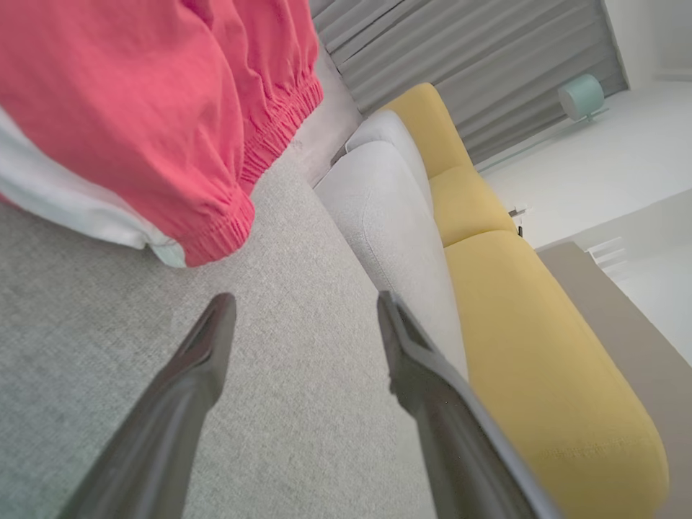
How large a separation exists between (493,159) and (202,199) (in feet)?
12.200

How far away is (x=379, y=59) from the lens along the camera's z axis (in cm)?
330.8

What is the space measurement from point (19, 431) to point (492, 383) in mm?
1012

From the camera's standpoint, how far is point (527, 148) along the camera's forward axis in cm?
325.3

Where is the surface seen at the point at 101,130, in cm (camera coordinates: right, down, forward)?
(-6.7, -3.6, 9.0)

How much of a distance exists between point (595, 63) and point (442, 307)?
3.453m

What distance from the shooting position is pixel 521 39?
3.149 meters

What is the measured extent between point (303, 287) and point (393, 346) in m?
0.172

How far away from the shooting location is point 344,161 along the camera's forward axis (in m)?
1.412

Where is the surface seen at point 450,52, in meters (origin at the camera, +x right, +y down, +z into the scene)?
(0.902, -1.814, 3.236)

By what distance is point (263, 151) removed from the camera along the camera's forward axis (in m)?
0.189

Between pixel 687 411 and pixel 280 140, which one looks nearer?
pixel 280 140

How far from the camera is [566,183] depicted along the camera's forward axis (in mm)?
2347

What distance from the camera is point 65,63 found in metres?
0.082

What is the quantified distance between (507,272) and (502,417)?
2.114ft

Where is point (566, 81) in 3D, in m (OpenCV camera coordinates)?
(1.890, -1.539, 3.256)

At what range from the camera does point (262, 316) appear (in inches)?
7.92

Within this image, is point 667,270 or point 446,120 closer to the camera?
point 667,270

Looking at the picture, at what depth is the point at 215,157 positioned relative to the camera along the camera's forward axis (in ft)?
0.432

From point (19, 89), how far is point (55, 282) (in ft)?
0.210

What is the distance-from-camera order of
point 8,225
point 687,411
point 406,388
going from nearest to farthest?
1. point 406,388
2. point 8,225
3. point 687,411

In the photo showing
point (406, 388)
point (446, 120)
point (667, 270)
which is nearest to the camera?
point (406, 388)
